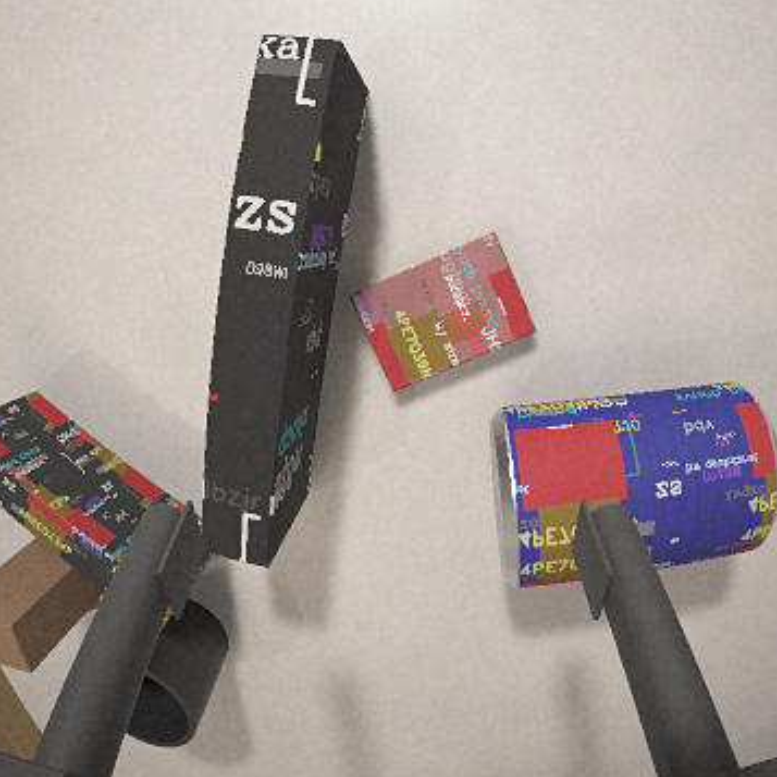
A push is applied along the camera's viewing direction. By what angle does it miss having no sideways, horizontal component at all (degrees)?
16
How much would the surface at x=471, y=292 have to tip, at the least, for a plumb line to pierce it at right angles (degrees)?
0
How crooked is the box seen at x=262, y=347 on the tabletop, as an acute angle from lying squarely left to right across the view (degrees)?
81
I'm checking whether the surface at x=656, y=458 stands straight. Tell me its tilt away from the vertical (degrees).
53
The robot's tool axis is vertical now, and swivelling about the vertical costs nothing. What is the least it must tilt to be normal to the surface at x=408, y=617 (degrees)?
0
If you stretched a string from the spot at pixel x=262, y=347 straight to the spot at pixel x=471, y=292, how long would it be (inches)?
4
